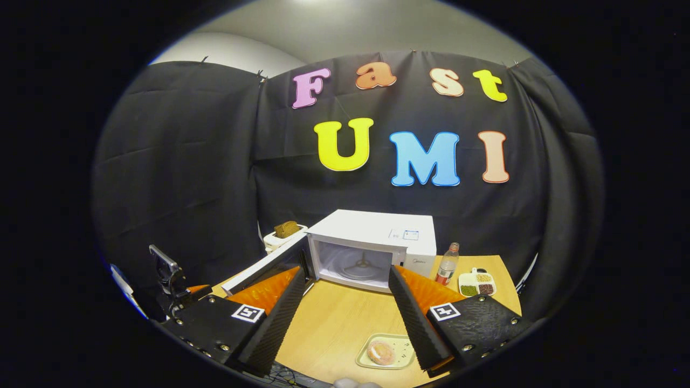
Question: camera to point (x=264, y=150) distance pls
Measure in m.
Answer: Around 0.988 metres.

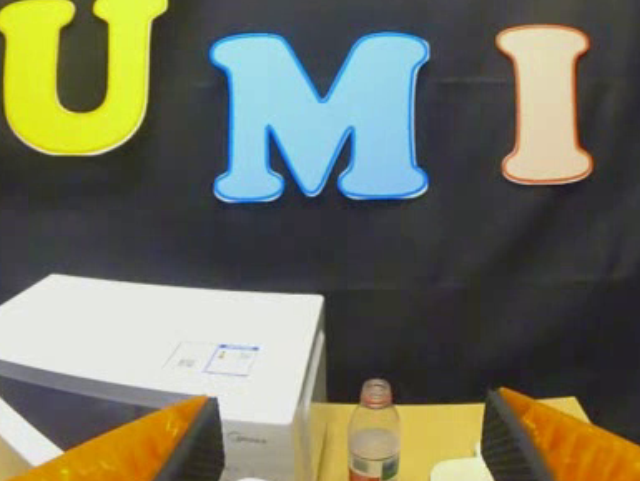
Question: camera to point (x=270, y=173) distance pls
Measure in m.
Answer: Around 0.856 metres.

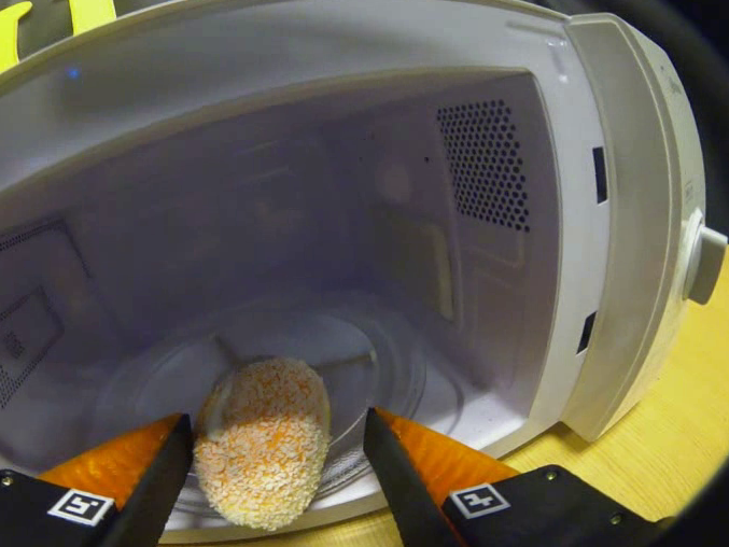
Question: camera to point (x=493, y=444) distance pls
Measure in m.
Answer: Around 0.152 metres.

